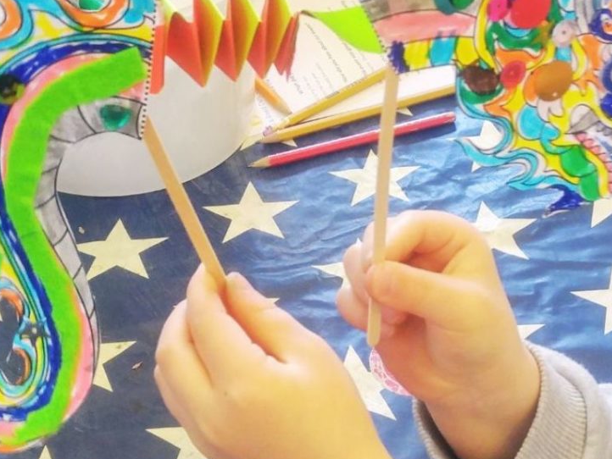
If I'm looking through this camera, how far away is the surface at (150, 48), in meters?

In camera coordinates, the surface at (150, 48) has a depth of 0.718 m.

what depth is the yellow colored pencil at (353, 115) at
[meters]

The camera sees the yellow colored pencil at (353, 115) at a depth of 1.018 m.

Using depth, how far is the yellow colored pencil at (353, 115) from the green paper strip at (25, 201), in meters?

Straight-line distance, the yellow colored pencil at (353, 115) to the green paper strip at (25, 201): 0.336 m.

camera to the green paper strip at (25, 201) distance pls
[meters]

From the viewpoint of this photo, the green paper strip at (25, 201) is 0.732 m away.

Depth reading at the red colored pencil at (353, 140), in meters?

The z-distance from the camera to the red colored pencil at (353, 140) is 1.006 m.

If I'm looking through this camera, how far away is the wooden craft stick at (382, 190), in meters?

From where the picture was taken, the wooden craft stick at (382, 190) is about 0.714 m away.

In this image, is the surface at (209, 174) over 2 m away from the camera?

no

